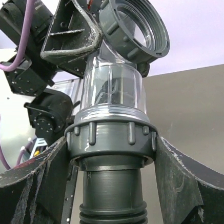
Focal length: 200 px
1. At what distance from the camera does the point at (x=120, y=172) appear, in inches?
~4.8 inches
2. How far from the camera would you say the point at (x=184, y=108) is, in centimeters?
~51.0 centimeters
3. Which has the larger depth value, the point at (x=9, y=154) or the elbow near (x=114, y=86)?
The point at (x=9, y=154)
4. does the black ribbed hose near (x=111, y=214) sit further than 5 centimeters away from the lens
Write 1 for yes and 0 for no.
1
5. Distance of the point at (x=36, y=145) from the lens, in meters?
~0.519 meters
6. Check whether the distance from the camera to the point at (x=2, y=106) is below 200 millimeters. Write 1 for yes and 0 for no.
0
